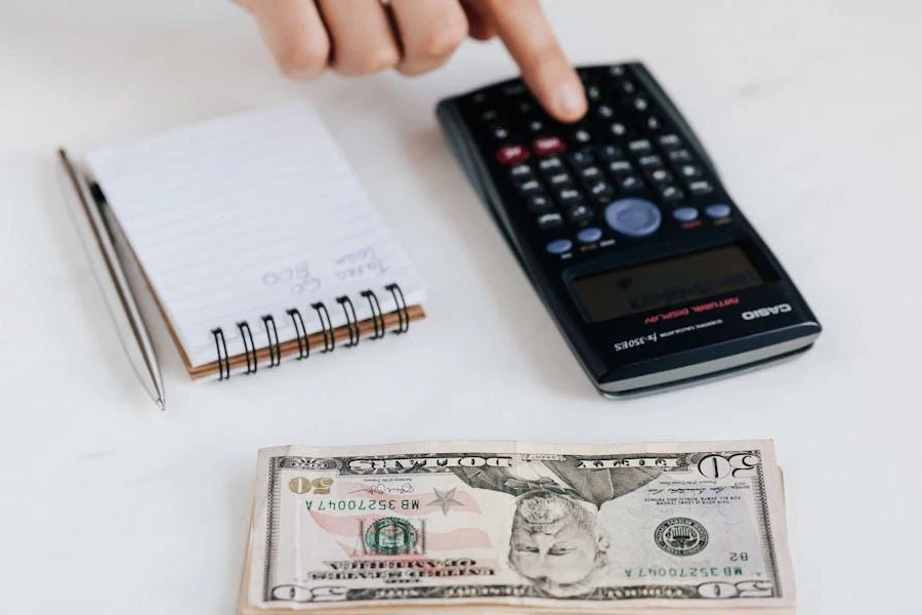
[INFO] the black calculator at (x=628, y=232) width: 8 centimeters.
